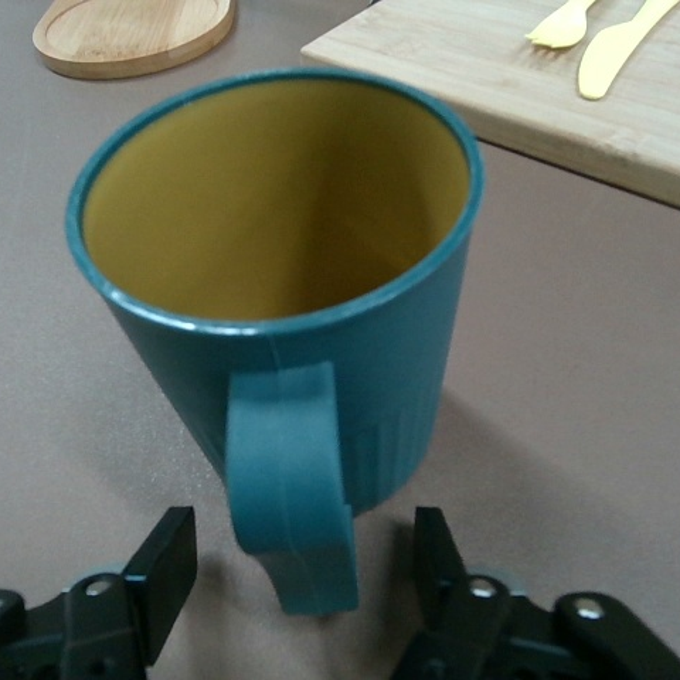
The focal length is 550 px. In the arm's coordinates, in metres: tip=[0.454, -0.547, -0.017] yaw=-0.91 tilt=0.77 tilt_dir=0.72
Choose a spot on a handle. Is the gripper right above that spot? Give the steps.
Handle: pixel (291, 509)
Spot straight below the gripper: (303, 553)
Gap right in the image ~ 0.009 m, after correcting for the viewing angle (in raw pixels, the point is left of the landing spot)
Gap up in the image ~ -0.021 m, after correcting for the viewing angle (in raw pixels, the point is above the landing spot)
Image right, in the arm's axes = (cos(yaw), sin(yaw)) = (cos(-0.91), sin(-0.91)) = (0.614, -0.790)
Image up, in the arm's axes = (-sin(yaw), cos(yaw)) = (0.790, 0.614)
Move = gap right * image right + gap up * image up = 0.009 * (0.614, -0.790) + (-0.021) * (0.790, 0.614) = (-0.011, -0.020) m
Goal = tip + move = (0.454, -0.547) + (-0.011, -0.020) = (0.443, -0.567) m
Distance to move = sqrt((-0.011)**2 + (-0.020)**2) = 0.023 m
Lined up (within 0.02 m)? 0.023 >= 0.02, so no
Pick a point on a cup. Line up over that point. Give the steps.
Cup: pixel (268, 227)
Spot straight below the gripper: (303, 553)
Gap right in the image ~ -0.003 m
Gap up in the image ~ 0.072 m
Image right, in the arm's axes = (cos(yaw), sin(yaw)) = (cos(-0.91), sin(-0.91)) = (0.614, -0.790)
Image up, in the arm's axes = (-sin(yaw), cos(yaw)) = (0.790, 0.614)
Move = gap right * image right + gap up * image up = -0.003 * (0.614, -0.790) + 0.072 * (0.790, 0.614) = (0.055, 0.047) m
Goal = tip + move = (0.454, -0.547) + (0.055, 0.047) = (0.509, -0.500) m
Distance to move = sqrt(0.055**2 + 0.047**2) = 0.072 m
Lined up before the move (within 0.02 m)? 0.072 >= 0.02, so no
